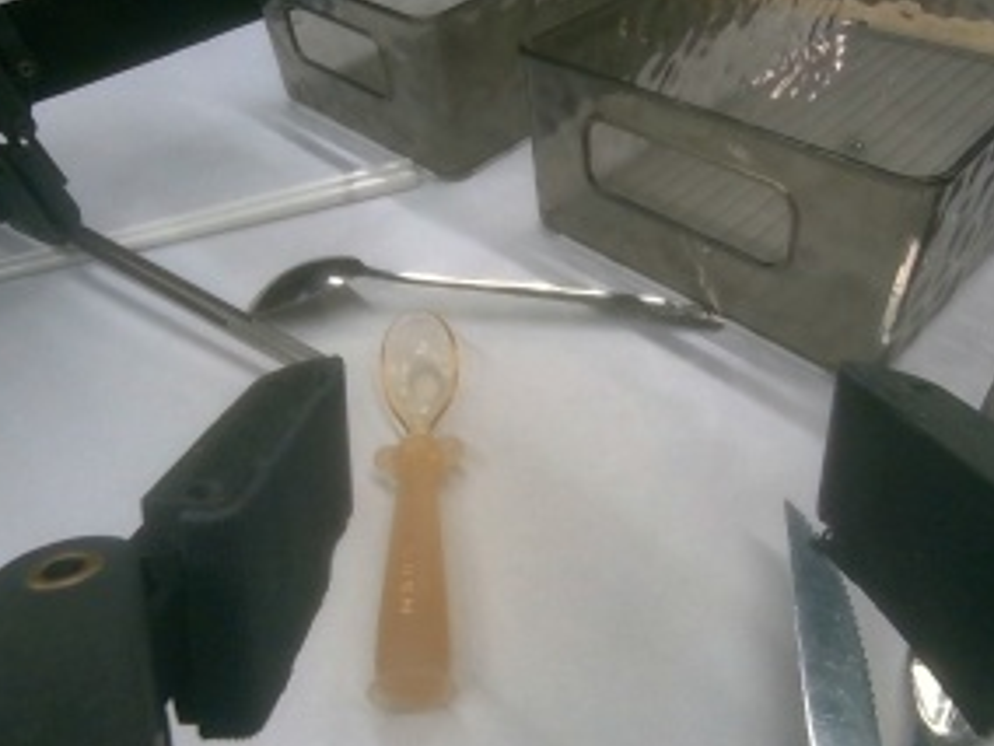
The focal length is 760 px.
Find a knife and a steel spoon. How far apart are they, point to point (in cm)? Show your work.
Knife: pixel (834, 663), depth: about 16.9 cm
Steel spoon: pixel (323, 274), depth: about 31.0 cm
Difference in the image plane: about 18.1 cm
Depth difference = 31.0 - 16.9 = 14.1 cm
Straight-line distance = sqrt(difference in the image plane^2 + depth difference^2) = sqrt(18.1^2 + 14.1^2) = 22.9 cm
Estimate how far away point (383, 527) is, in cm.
22.4
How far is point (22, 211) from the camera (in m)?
0.313
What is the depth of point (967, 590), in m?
0.075
